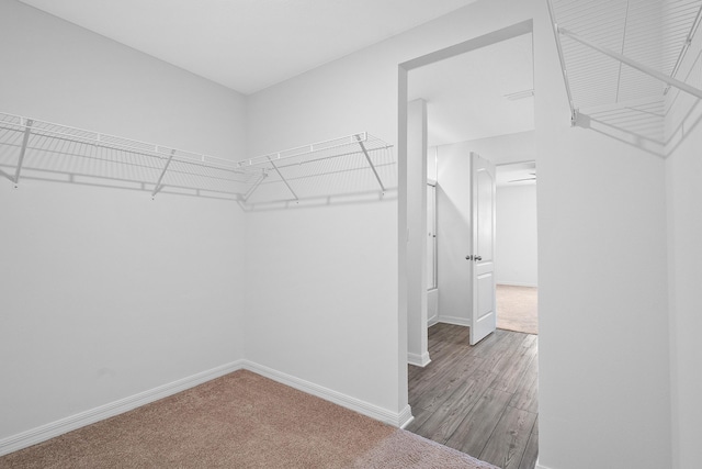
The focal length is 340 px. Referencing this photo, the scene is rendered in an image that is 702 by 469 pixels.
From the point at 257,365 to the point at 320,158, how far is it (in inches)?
71.8

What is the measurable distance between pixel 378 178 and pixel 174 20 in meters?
1.56

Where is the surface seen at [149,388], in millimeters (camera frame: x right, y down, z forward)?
(-1428, 1090, 2420)

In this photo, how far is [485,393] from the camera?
261cm

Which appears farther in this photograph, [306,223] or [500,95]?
[500,95]

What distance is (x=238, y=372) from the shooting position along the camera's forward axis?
2936 millimetres

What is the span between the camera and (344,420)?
7.16 feet

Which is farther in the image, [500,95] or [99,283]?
[500,95]

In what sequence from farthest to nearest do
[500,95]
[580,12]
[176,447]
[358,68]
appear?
[500,95]
[358,68]
[176,447]
[580,12]

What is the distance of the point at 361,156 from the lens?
2340mm

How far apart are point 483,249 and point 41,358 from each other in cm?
408

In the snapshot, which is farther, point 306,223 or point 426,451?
point 306,223

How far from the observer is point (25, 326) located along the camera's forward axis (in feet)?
6.24

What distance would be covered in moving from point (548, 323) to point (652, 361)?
1.26 feet

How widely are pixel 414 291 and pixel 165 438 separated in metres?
2.25

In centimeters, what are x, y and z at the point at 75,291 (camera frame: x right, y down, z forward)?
(-169, 35, 208)

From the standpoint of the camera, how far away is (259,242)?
295 cm

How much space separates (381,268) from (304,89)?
1.53 m

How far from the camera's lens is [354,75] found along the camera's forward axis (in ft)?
7.77

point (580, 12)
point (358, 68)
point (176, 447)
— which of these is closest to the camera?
point (580, 12)

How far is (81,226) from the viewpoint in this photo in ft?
6.95

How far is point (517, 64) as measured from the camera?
2.69 meters

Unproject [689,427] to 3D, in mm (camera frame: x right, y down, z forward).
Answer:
(1131, 645, 1140)
